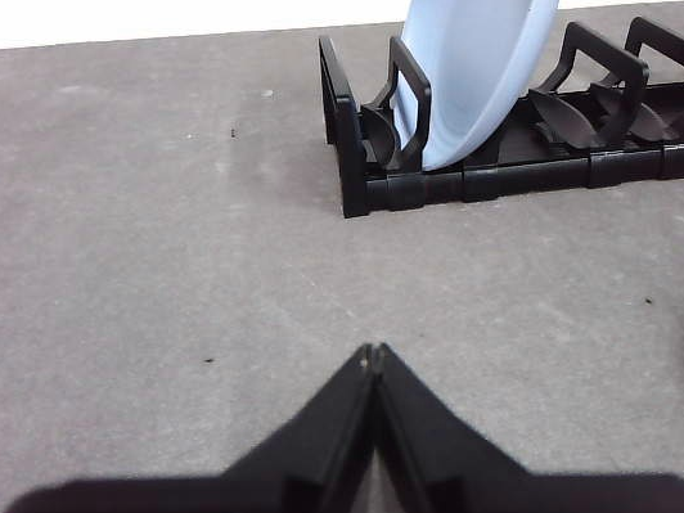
depth of the spot at pixel column 467, row 262 (meters)	0.322
camera-to-spot at pixel column 12, row 75 distance (meters)	0.591
the spot at pixel column 669, row 116 depth (from camera) (meters)	0.443
the spot at pixel column 333, row 193 camera range (meters)	0.387
sensor-to-spot at pixel column 588, row 176 distance (meters)	0.374
the spot at pixel column 287, row 169 depth from viewpoint (meters)	0.415
